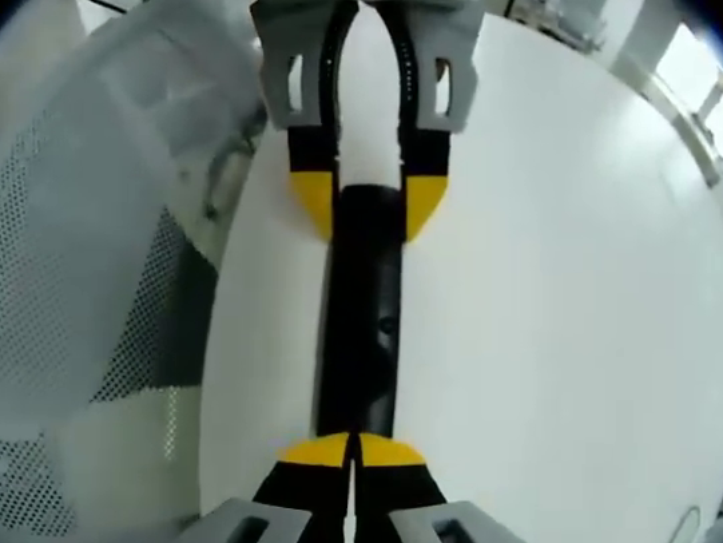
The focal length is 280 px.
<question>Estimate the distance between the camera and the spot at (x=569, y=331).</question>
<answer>Estimated at 0.15 metres.</answer>
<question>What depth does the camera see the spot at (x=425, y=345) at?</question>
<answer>0.15 metres from the camera.</answer>
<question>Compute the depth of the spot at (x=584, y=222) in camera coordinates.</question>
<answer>It's roughly 0.18 metres from the lens.</answer>
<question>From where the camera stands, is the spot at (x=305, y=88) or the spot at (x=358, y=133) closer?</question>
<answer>The spot at (x=305, y=88), it seems.</answer>
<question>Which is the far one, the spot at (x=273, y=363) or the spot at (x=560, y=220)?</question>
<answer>It would be the spot at (x=560, y=220).</answer>
